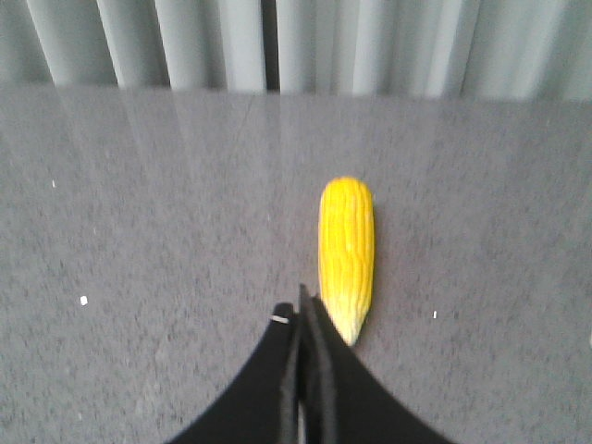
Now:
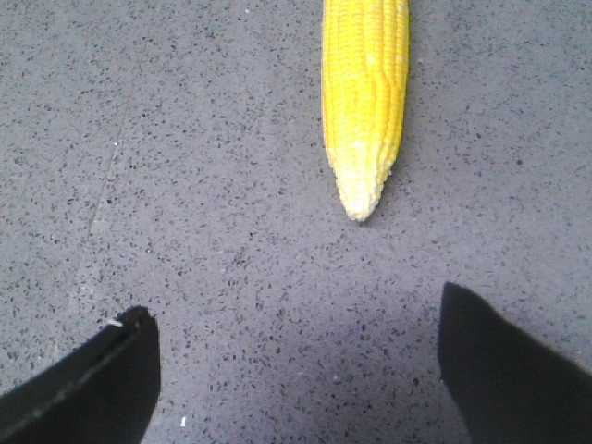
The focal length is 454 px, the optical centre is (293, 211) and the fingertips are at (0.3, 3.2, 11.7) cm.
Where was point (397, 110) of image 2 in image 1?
[367, 278]
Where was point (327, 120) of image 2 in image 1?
[323, 283]
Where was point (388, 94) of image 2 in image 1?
[361, 268]
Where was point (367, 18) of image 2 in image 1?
[346, 223]
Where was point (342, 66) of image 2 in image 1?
[331, 250]
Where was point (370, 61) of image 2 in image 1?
[348, 248]
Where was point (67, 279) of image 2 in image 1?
[135, 391]
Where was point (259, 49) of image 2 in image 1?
[276, 241]
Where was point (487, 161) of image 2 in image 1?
[434, 313]
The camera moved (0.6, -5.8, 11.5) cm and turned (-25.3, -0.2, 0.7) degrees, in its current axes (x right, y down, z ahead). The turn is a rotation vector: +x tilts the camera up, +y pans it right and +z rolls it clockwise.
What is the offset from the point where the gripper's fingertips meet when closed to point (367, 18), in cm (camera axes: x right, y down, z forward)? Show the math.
Same point in image 1: (346, 223)
Lens distortion: small
Without the rotation = (346, 223) rotated by (25.3, 0.2, -0.7) degrees = (351, 10)
Shift in x = 351 − 367 = -16 px
Pixels from centre = 351 − 293 = 58 px
Depth = (focal length × move right − pixels from centre × move ahead) / shift = (454 × 0.6 − 58 × 11.5) / (-16) = (272.4 − 667) / (-16) = -394.6 / (-16) = 24.7 cm
Right of the camera = (x − centre x) × depth / focal length = (367 − 293) × 24.7 / 454 = 4.0 cm
Down from the camera = (y − centre y) × depth / focal length = (18 − 211) × 24.7 / 454 = -10.5 cm
Offset = (right, down, depth) − fingertips = (4.0, -10.5, 24.7) − (0.3, 3.2, 11.7) = (3.7, -13.7, 13.0) cm
Between the fingers? no
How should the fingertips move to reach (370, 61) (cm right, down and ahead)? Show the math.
Same point in image 1: (348, 248)
Lens distortion: small, but the shift is too small to rely on once the turn is undone
Estimated depth ≈ 24.2 cm
Right of the camera = (x − centre x) × depth / focal length = (370 − 293) × 24.2 / 454 = 4.1 cm
Down from the camera = (y − centre y) × depth / focal length = (61 − 211) × 24.2 / 454 = -8.0 cm
Offset = (right, down, depth) − fingertips = (4.1, -8.0, 24.2) − (0.3, 3.2, 11.7) = (3.8, -11.2, 12.5) cm
Between the fingers? no
